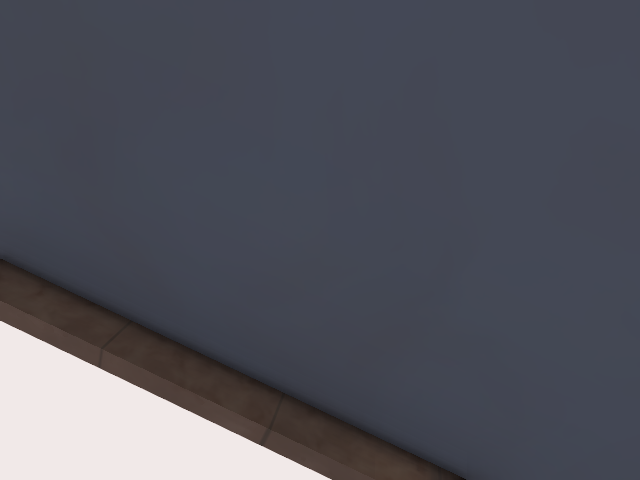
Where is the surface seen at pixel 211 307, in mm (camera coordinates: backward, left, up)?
(-685, 190, -118)

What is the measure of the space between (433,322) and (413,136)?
0.931 ft

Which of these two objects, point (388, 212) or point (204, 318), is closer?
point (388, 212)

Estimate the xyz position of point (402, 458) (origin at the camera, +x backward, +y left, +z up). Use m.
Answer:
(-0.712, -0.150, -0.398)

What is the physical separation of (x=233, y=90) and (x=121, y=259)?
369 millimetres

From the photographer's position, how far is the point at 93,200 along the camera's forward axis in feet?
2.114

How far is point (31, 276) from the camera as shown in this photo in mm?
744

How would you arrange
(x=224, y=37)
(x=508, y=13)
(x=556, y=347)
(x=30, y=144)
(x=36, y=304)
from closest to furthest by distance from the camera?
(x=508, y=13), (x=224, y=37), (x=556, y=347), (x=30, y=144), (x=36, y=304)

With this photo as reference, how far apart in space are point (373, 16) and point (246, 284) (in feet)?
1.401

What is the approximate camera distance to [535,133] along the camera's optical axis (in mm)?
461

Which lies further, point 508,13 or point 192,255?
point 192,255

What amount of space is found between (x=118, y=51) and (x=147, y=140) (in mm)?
120

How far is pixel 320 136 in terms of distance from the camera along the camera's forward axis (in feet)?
1.701

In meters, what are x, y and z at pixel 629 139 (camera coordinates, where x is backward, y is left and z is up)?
(-0.443, -0.351, 0.114)

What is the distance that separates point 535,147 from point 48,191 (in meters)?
0.740

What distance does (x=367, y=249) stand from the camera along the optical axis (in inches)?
22.53

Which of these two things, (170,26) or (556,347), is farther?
(556,347)

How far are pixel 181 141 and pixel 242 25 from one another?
0.181 m

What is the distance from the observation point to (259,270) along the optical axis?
630mm

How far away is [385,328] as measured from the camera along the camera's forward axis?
0.623m

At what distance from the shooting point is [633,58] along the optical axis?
1.352ft

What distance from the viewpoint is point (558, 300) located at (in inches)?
21.29

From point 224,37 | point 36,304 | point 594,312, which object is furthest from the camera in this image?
point 36,304
